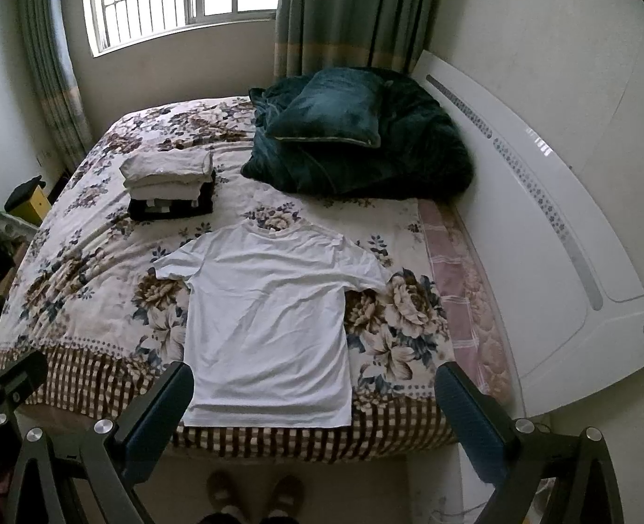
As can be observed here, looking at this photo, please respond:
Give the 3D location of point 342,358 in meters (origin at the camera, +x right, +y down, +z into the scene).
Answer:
(0.052, 0.241, 0.699)

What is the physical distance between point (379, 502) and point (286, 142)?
146.6 cm

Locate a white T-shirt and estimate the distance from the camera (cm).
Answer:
(269, 319), 74.2 cm

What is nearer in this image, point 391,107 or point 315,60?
point 391,107

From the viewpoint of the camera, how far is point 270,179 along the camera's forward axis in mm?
1062

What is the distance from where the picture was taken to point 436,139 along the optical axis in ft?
3.25

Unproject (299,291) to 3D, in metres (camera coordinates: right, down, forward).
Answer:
(-0.062, 0.082, 0.801)

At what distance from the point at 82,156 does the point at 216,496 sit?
2.72 meters

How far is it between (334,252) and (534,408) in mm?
776

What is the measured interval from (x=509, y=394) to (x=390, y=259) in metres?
0.57

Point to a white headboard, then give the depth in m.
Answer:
(548,244), 0.644 m

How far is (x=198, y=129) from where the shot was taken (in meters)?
1.32

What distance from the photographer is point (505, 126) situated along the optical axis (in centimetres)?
82.6

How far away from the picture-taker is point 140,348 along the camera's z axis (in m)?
0.65

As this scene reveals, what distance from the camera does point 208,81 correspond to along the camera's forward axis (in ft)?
5.61

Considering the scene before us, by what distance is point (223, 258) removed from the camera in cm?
84.7

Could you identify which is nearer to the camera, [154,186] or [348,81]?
[154,186]

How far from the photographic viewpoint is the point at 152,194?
859mm

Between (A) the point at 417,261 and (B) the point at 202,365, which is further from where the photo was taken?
(A) the point at 417,261
